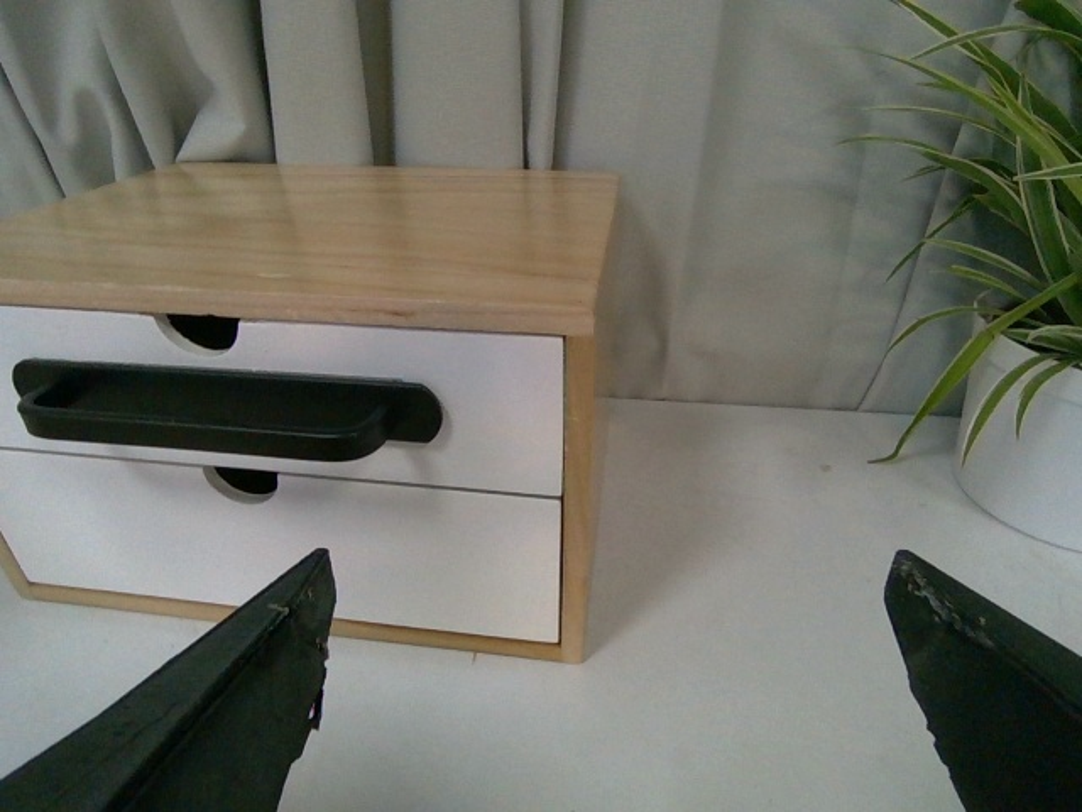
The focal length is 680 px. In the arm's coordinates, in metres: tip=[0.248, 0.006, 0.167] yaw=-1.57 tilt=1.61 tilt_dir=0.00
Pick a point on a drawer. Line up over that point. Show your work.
Drawer: pixel (491, 408)
Spot straight below the gripper: below the picture
Offset right in the picture: about -0.030 m
Offset up in the picture: about 0.173 m
Picture right, in the arm's axes = (cos(yaw), sin(yaw)) = (cos(-1.57), sin(-1.57)) = (0.001, -1.000)
Picture up, in the arm's axes = (-sin(yaw), cos(yaw)) = (1.000, 0.001)
Move = offset right * picture right + offset up * picture up = -0.030 * (0.001, -1.000) + 0.173 * (1.000, 0.001) = (0.173, 0.030) m
Target = tip + move = (0.248, 0.006) + (0.173, 0.030) = (0.421, 0.036) m
Length of the move = sqrt(0.173^2 + 0.030^2) = 0.176 m
Already lined up (within 0.02 m)? 0.176 >= 0.02, so no
